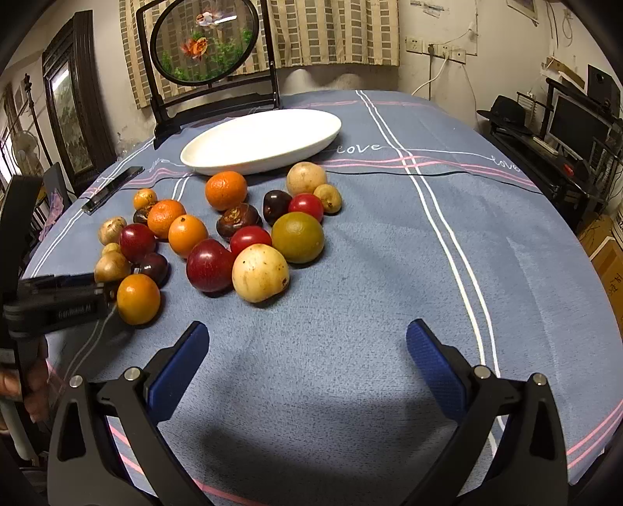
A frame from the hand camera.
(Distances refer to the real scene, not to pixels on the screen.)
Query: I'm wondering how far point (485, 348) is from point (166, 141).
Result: 72.9 cm
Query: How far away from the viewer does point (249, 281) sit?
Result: 14.3 cm
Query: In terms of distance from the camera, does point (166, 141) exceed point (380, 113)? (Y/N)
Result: Y
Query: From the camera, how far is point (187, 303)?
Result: 16.5 cm
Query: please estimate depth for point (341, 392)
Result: 11.5 cm
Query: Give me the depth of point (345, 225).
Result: 20.7 cm
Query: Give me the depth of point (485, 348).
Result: 11.4 cm
